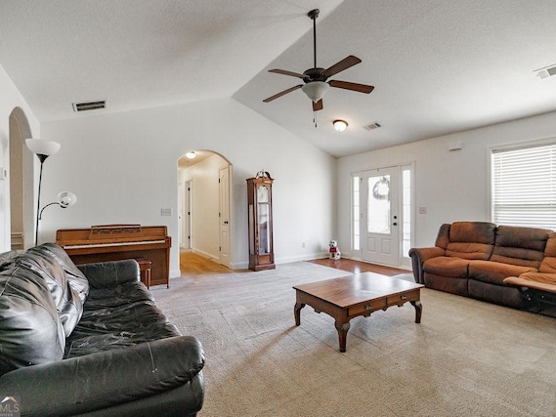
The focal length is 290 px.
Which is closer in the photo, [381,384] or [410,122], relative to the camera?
[381,384]

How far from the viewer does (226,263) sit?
5.91 metres

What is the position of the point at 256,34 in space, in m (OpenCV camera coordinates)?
(-0.24, -1.89, 3.16)

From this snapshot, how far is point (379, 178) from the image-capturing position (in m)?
6.11

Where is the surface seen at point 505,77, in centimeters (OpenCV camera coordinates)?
(265, -153, 346)

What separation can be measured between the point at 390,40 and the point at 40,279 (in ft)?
12.6

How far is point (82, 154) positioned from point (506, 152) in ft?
20.8

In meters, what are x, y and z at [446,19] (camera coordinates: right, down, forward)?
(1.62, -1.84, 2.86)

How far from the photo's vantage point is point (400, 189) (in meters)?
5.71

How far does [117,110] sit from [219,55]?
2104 mm

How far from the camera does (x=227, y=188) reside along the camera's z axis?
590 cm

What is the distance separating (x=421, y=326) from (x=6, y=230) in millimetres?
3960

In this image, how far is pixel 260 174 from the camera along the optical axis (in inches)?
223

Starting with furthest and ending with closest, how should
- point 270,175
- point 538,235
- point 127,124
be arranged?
point 270,175 > point 127,124 > point 538,235

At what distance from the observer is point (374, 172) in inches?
243

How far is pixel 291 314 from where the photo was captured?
316cm

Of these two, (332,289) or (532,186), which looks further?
(532,186)

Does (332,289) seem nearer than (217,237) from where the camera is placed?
Yes

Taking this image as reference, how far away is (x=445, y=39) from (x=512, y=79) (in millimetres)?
1090

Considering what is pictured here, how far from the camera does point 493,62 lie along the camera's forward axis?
3272 millimetres

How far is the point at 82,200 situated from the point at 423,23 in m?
4.91

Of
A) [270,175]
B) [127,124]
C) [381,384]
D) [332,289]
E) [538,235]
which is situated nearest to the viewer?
[381,384]

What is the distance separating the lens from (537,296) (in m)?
3.23
